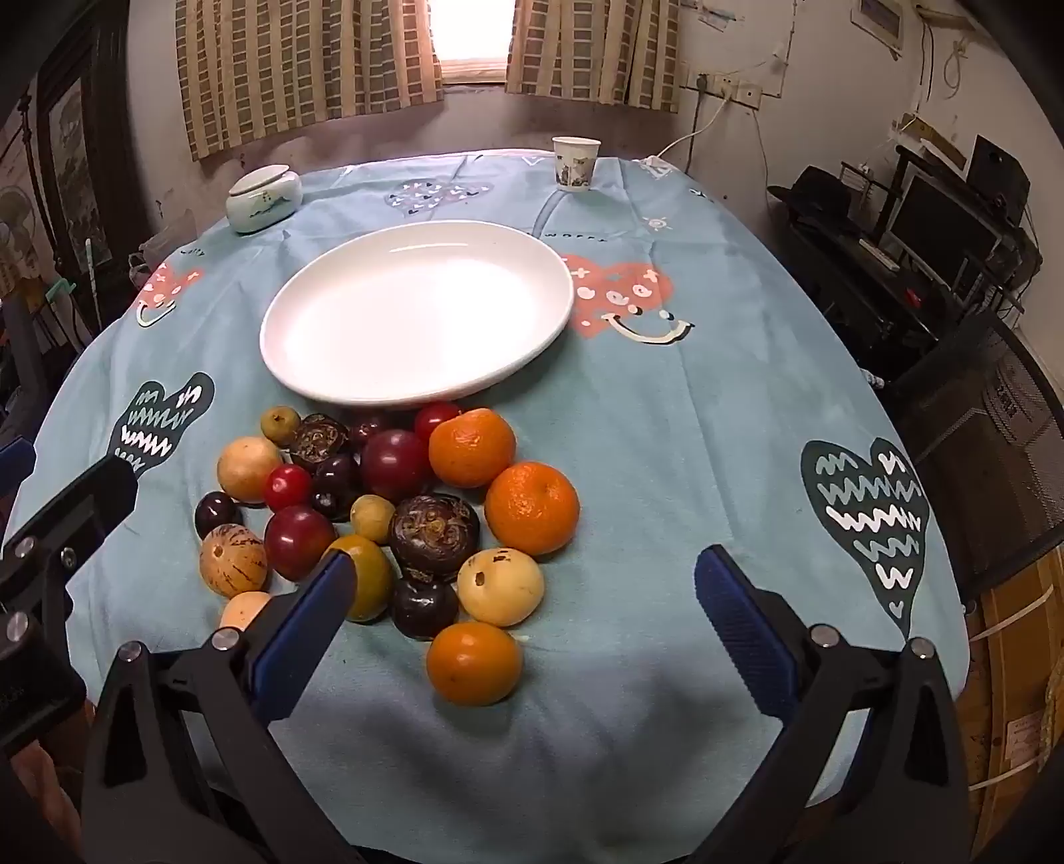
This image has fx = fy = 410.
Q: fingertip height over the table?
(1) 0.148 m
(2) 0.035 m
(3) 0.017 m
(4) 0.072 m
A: 4
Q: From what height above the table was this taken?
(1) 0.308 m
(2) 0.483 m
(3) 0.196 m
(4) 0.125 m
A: 3
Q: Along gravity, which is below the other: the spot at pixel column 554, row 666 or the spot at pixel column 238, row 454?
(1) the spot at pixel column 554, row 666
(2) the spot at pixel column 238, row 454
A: 1
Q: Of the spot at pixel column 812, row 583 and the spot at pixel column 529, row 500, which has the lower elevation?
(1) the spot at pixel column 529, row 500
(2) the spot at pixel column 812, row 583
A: 2
